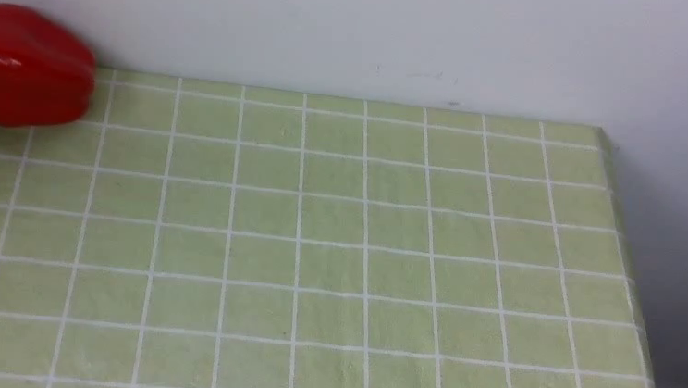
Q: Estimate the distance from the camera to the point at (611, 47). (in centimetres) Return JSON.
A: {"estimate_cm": 62.3}
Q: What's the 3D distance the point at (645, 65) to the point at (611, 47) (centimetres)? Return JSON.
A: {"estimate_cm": 3.5}
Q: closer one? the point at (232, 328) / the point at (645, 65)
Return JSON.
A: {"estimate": "point at (232, 328)"}
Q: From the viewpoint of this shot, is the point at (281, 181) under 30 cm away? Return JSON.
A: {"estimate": false}
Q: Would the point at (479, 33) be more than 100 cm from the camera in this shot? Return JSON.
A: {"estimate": false}
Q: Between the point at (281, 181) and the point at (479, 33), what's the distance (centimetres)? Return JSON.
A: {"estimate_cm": 17.4}
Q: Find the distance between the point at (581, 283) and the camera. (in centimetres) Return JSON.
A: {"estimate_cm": 59.9}
